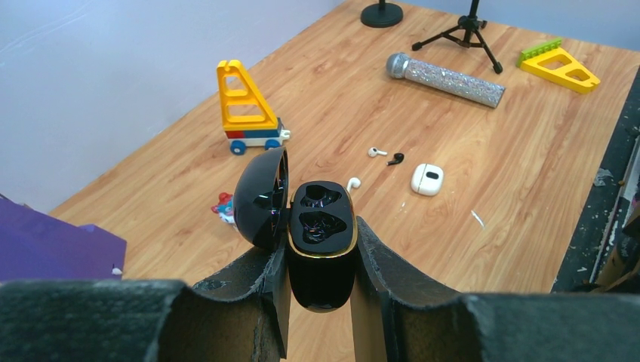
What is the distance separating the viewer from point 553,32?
2.492 ft

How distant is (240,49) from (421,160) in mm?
475

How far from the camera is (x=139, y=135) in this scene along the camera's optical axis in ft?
2.076

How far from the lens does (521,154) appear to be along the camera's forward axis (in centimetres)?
52.8

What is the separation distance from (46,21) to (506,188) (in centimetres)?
70.9

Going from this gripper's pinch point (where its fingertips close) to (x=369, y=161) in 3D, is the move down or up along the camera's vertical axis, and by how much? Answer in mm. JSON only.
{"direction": "up", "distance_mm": 55}

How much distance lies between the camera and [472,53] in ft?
2.349

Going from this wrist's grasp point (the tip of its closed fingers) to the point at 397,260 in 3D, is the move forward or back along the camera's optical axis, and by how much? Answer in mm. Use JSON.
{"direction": "back", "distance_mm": 54}

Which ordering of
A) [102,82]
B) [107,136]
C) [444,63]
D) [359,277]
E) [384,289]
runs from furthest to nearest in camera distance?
1. [444,63]
2. [107,136]
3. [102,82]
4. [359,277]
5. [384,289]

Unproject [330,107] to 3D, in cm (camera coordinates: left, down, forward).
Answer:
(-1.0, -15.3, 65.4)

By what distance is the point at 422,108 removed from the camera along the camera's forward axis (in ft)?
2.040

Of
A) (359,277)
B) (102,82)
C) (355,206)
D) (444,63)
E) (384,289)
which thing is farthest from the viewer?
(444,63)

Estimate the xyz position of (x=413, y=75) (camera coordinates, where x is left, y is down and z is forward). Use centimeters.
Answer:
(-17.5, -21.5, 64.6)

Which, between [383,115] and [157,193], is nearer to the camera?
[157,193]

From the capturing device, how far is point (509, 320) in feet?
0.109

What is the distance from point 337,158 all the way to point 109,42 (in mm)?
419

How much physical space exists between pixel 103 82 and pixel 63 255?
0.304 m

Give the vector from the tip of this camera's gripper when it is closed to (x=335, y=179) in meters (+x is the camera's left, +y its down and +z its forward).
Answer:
(-0.017, -0.026, 0.390)

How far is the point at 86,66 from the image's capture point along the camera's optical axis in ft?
1.683

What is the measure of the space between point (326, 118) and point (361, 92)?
0.339ft

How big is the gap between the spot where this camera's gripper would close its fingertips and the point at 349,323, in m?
0.294

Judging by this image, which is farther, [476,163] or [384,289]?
[476,163]

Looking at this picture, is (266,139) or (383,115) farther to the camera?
(383,115)

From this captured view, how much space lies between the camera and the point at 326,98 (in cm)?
67.1

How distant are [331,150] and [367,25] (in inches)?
17.56

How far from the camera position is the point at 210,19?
641 mm

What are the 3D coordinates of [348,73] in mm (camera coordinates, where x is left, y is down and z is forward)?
(-49, -244, 718)
